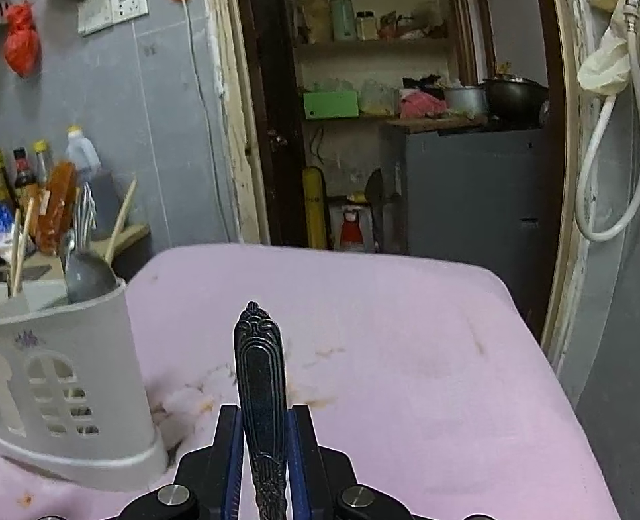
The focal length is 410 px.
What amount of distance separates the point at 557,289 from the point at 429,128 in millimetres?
551

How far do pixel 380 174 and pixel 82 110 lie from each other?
1220 millimetres

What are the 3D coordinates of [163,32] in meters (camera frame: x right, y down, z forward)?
(-0.293, -0.474, 0.694)

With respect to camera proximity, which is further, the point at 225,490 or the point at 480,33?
the point at 480,33

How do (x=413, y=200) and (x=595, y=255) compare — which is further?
(x=413, y=200)

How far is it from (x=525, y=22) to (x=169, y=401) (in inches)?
59.87

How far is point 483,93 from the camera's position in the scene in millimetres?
1241

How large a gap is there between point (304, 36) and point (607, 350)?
5.895 ft

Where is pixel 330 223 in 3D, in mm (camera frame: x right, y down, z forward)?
(52, -175, 1957)

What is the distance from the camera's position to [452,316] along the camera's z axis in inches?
15.38

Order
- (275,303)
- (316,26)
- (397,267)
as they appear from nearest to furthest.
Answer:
(275,303), (397,267), (316,26)

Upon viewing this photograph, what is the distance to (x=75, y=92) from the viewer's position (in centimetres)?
74.2

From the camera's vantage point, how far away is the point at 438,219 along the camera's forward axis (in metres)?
1.154

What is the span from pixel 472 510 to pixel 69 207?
844 millimetres

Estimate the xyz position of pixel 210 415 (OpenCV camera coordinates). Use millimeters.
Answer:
(-81, 116, 281)

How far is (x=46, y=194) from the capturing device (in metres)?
0.709

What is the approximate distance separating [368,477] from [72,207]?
30.90 inches

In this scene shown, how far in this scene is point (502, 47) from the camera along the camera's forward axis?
1423 mm

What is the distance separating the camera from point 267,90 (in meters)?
1.466

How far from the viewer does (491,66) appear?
159.5cm

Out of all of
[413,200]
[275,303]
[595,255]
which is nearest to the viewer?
[275,303]

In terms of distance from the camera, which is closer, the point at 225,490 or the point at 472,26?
the point at 225,490

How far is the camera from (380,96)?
1898 millimetres
